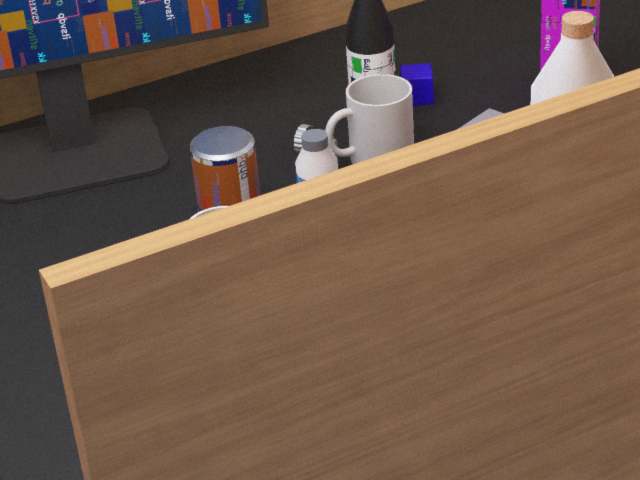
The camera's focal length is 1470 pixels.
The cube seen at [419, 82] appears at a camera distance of 1.91 m.
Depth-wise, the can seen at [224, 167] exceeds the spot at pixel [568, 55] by 0.23 m.
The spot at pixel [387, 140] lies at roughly 1.78 m from the camera.
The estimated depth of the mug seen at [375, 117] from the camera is 1.76 m.
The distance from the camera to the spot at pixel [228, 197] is 1.67 m.
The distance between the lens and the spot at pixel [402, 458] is 0.98 m.
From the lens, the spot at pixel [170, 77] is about 2.05 m away.
